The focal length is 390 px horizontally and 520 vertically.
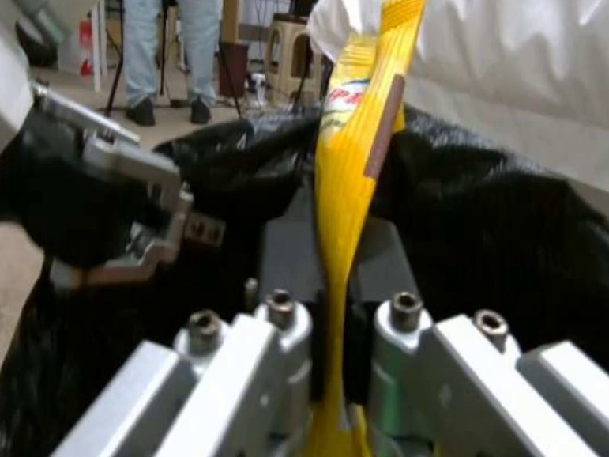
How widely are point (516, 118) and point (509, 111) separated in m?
0.01

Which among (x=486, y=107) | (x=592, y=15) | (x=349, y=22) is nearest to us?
(x=592, y=15)

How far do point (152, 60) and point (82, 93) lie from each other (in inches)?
27.78

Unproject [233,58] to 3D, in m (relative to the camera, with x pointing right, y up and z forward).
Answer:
(-0.463, 0.837, 2.508)

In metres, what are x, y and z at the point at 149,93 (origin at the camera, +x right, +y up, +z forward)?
(-0.714, 0.467, 1.758)

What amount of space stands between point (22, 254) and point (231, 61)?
1.90m

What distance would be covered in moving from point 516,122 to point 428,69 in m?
0.14

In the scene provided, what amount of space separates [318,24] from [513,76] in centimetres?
44.4

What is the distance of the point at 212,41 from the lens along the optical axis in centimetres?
181.0

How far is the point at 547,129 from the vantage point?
0.38m

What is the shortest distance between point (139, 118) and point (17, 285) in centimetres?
115.4

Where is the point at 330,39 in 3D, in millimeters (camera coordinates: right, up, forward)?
(50, 268, 726)

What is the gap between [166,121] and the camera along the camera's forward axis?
1891mm

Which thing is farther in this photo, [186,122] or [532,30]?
[186,122]

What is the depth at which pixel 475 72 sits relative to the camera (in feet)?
1.47

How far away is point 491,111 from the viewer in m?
0.44

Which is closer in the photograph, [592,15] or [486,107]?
[592,15]

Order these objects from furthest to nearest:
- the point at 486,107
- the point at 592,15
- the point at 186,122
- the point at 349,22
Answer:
the point at 186,122, the point at 349,22, the point at 486,107, the point at 592,15

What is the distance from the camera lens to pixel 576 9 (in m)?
0.35

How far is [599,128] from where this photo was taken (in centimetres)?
34.1

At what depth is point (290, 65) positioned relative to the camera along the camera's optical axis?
250.0 cm

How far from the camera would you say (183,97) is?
2228mm
